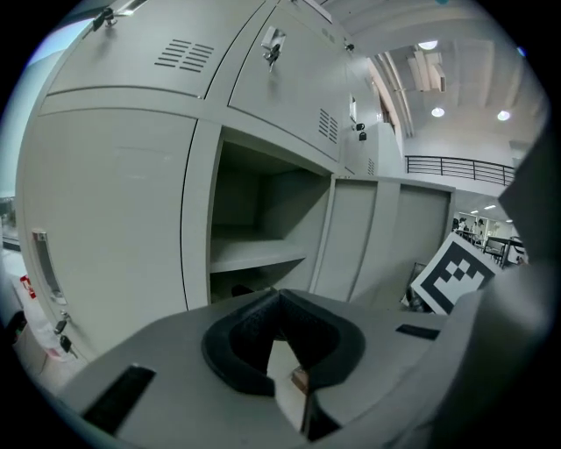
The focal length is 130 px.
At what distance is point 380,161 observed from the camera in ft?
1.49

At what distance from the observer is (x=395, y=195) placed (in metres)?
0.20

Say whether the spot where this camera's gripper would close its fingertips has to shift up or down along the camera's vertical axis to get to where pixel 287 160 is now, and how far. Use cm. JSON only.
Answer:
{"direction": "up", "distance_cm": 16.4}

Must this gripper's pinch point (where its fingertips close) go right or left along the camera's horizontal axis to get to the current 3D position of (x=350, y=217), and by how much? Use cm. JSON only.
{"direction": "right", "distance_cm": 14.3}

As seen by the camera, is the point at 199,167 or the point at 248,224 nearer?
the point at 199,167

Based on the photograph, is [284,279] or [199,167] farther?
[284,279]

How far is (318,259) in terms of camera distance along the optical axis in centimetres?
30.5

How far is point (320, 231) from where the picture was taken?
32.3 centimetres

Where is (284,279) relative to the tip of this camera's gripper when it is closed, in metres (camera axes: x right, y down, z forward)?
(0.008, 0.141, 0.322)

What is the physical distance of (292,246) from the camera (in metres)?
0.38

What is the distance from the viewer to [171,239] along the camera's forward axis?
0.411ft

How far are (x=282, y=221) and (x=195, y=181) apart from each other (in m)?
0.34

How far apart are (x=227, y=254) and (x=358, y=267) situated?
276 mm

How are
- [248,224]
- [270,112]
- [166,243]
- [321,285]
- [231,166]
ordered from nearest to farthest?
[166,243] → [270,112] → [321,285] → [231,166] → [248,224]

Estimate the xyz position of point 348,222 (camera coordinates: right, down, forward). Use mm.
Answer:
(148, -1, 266)

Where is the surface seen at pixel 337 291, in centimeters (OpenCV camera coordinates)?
(13.6, 16.4, 28.0)

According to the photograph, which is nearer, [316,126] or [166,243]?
[166,243]

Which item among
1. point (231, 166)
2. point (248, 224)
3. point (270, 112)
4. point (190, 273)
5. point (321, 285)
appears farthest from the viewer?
point (248, 224)

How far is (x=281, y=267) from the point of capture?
44.4 centimetres

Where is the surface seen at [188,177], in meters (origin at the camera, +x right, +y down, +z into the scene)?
(-0.102, -0.050, 0.126)

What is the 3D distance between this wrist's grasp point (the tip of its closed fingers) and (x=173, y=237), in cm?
13.5

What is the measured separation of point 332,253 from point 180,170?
316 mm

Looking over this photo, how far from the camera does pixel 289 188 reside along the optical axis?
42.5 cm

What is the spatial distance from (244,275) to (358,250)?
464mm

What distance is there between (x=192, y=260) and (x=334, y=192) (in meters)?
0.29

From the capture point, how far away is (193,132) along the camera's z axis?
4.61 inches

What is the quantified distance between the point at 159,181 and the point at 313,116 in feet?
0.90
